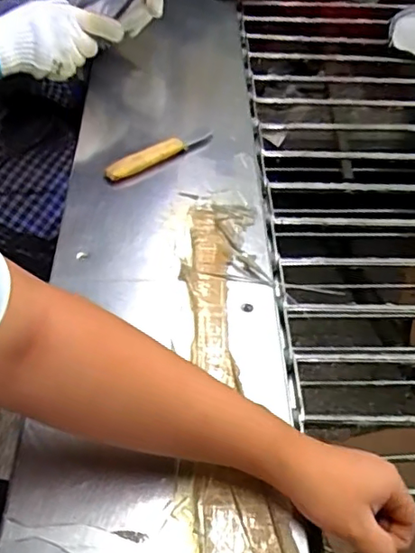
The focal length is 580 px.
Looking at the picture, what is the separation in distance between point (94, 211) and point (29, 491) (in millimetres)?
341

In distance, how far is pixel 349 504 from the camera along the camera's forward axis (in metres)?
0.417

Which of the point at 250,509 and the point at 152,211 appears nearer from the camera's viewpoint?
the point at 250,509

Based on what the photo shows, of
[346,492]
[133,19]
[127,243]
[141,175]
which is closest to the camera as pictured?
[346,492]

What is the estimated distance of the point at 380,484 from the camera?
42.9 centimetres

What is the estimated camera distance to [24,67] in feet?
2.513

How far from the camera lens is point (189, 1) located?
109.1 cm

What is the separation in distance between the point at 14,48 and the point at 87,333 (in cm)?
49.8

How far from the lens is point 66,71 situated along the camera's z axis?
786mm

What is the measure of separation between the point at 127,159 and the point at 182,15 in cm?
51.6

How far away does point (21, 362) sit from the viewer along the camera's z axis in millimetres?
397

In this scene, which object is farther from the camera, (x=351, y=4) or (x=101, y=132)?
(x=351, y=4)

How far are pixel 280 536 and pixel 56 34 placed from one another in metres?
0.654

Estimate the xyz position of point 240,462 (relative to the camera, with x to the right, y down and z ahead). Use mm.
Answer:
(25, 143, 439)

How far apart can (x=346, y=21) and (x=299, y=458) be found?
95.7cm

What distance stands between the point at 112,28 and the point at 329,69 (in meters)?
0.419

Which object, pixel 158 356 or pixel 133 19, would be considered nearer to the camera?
pixel 158 356

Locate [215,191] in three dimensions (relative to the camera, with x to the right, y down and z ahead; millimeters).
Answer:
(9, -104, 717)

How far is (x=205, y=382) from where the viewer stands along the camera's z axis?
1.450 feet

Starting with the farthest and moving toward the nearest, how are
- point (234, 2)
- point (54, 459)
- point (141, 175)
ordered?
1. point (234, 2)
2. point (141, 175)
3. point (54, 459)

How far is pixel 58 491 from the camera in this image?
466 millimetres

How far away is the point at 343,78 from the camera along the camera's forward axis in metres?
1.009

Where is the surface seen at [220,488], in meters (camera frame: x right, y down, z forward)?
(0.011, 0.174, 0.467)
